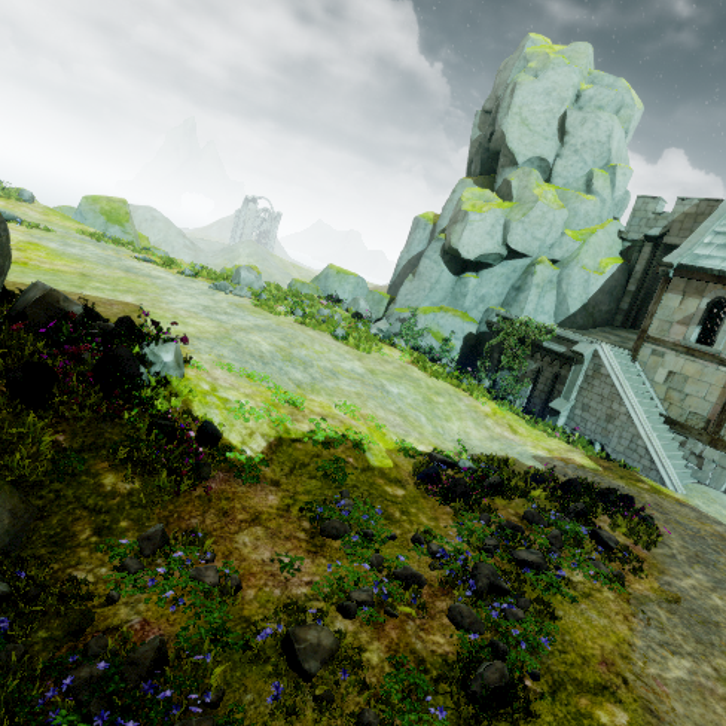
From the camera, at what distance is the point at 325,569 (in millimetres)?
6826

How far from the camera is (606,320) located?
25030mm

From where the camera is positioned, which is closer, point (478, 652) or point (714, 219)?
point (478, 652)

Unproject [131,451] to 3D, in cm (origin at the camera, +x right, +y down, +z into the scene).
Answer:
(-353, 137, 735)

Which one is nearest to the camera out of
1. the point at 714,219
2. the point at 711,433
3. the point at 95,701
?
the point at 95,701

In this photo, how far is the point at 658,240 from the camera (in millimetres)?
23975

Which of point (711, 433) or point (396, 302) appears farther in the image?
point (396, 302)

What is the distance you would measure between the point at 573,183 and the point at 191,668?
94.0ft

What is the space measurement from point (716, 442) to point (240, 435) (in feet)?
55.8

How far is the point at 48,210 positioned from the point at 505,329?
28.9 metres

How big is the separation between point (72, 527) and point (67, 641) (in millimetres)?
1796

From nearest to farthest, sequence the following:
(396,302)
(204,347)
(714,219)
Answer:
(204,347)
(714,219)
(396,302)

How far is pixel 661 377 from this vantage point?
741 inches

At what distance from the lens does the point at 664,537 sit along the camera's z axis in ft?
37.5

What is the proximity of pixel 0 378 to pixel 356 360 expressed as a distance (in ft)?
35.3

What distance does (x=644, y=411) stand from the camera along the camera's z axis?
58.6 feet

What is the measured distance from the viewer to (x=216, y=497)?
7.54 metres

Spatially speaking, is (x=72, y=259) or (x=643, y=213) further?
(x=643, y=213)

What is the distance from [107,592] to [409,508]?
5425 millimetres

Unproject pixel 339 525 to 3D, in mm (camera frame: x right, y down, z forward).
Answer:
(-363, 2641, 7610)

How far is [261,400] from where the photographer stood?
407 inches

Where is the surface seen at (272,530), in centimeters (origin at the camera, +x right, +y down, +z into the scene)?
(-139, 262, 738)

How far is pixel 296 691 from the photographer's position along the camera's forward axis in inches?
188
